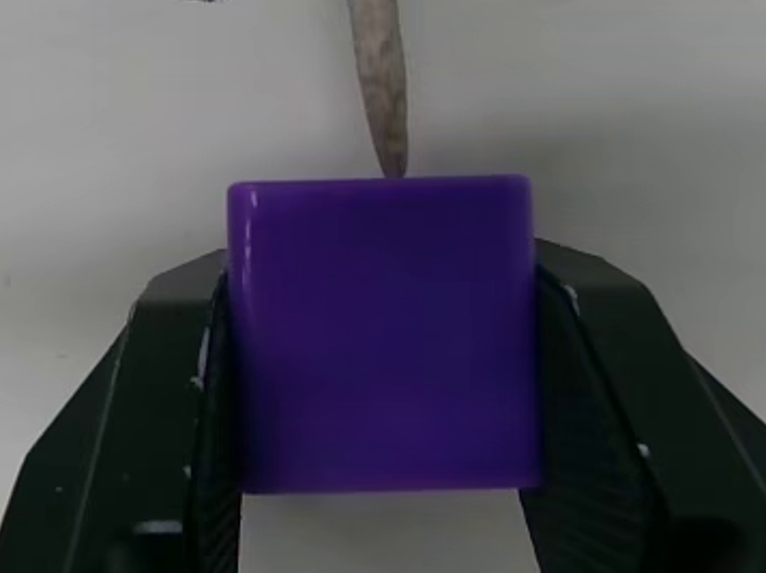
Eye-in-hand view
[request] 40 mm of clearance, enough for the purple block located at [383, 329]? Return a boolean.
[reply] True
